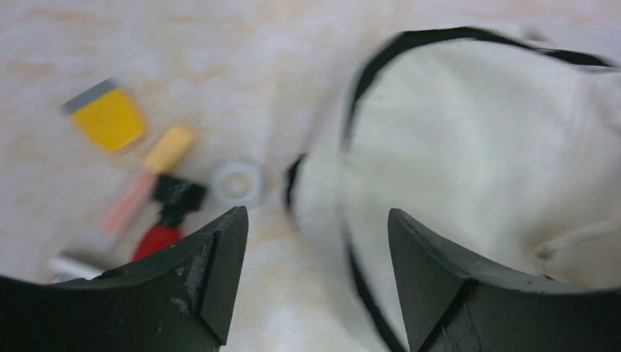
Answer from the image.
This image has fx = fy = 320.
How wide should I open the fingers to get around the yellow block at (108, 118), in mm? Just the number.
45
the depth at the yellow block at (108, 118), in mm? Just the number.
248
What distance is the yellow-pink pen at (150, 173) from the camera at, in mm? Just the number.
255
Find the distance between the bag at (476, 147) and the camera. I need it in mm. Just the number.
261
